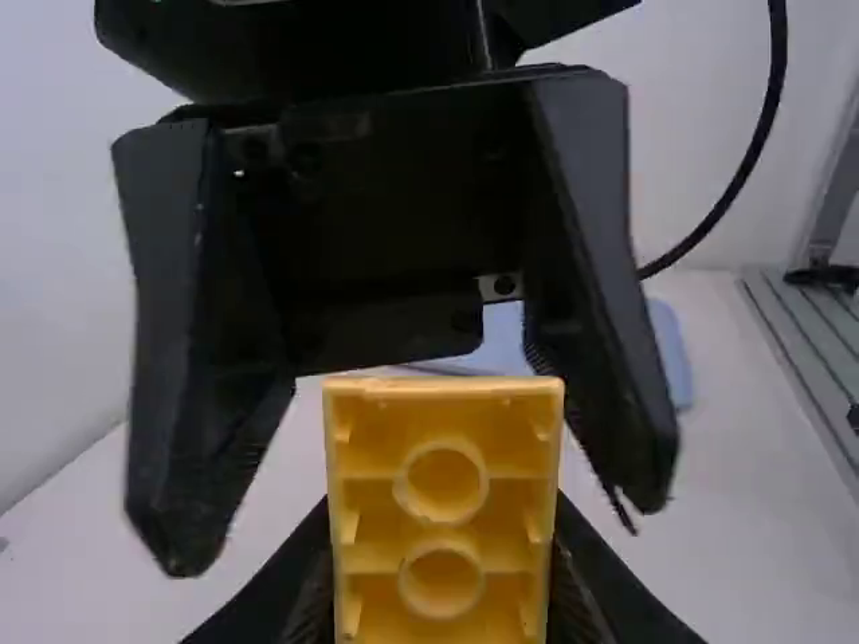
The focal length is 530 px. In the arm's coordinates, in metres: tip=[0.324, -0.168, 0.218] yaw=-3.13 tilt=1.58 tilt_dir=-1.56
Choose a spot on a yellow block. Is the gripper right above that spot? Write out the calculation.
Yellow block: pixel (443, 463)
Spot straight below the gripper: below the picture
Gap right in the picture ≈ 0.001 m
Gap up in the picture ≈ -0.014 m (measured parallel to the ground, though from here the point appears above the landing spot)
Picture right, in the arm's axes = (cos(yaw), sin(yaw)) = (cos(-3.13), sin(-3.13)) = (-1.000, -0.012)
Picture up, in the arm's axes = (-sin(yaw), cos(yaw)) = (0.012, -1.000)
Move = gap right · picture right + gap up · picture up = 0.001 · (-1.000, -0.012) + (-0.014) · (0.012, -1.000) = (-0.001, 0.014) m
New position = tip + move = (0.324, -0.168) + (-0.001, 0.014) = (0.323, -0.154) m
Distance to move = √((-0.001)² + 0.014²) = 0.014 m
Lined up (within 0.02 m)? 0.014 < 0.02, so yes
